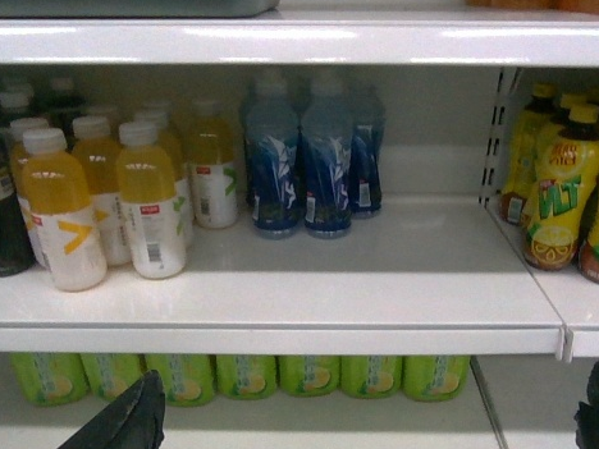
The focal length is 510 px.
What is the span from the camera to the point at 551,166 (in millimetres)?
599

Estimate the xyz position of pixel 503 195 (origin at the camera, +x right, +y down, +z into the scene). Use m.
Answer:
(0.315, -0.045, 0.781)

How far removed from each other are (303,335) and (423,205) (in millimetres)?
380

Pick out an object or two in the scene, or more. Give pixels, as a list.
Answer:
- silver tray (97, 3)
- top shelf (315, 39)

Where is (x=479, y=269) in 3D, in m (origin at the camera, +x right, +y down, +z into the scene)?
(0.234, 0.058, 0.652)

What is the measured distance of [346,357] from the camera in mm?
764

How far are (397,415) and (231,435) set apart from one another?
25.4 cm

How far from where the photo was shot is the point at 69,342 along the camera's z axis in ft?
1.85

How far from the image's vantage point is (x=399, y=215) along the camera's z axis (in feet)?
2.65

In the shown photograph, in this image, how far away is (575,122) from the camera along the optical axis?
58.6cm

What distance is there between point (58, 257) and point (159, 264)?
0.364 feet

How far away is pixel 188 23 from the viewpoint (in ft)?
1.39

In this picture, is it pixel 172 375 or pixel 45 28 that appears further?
pixel 172 375

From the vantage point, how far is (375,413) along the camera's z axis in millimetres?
765

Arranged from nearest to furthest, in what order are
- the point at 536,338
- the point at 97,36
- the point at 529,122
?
the point at 97,36, the point at 536,338, the point at 529,122

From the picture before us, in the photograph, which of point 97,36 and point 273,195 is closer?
point 97,36

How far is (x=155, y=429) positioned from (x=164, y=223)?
53.6cm

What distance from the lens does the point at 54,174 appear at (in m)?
0.57
